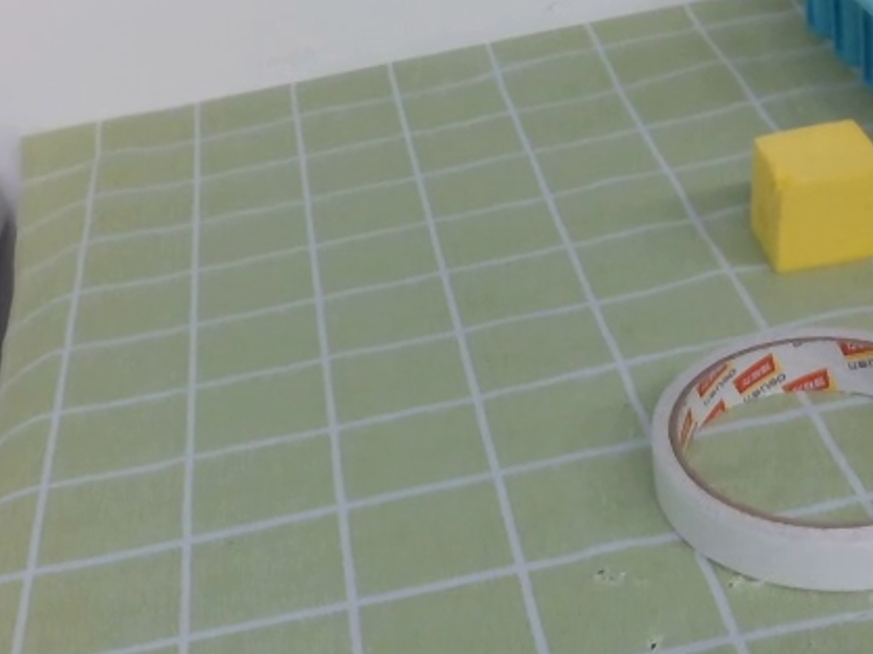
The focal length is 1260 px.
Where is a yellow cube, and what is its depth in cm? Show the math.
Position in the image: (817, 176)
Edge pixels: (807, 128), (831, 262)
Size in the image = √((831 − 807)² + (262 − 128)²) = 136 px
True size ≈ 4.8 cm
Depth = focal length × true size ÷ size in the image = 1260 × 4.8 ÷ 136 = 44.5 cm
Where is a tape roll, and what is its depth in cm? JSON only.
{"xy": [775, 548], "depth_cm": 33.7}
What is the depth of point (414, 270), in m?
0.501
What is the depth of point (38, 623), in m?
0.380
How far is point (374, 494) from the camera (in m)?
0.400
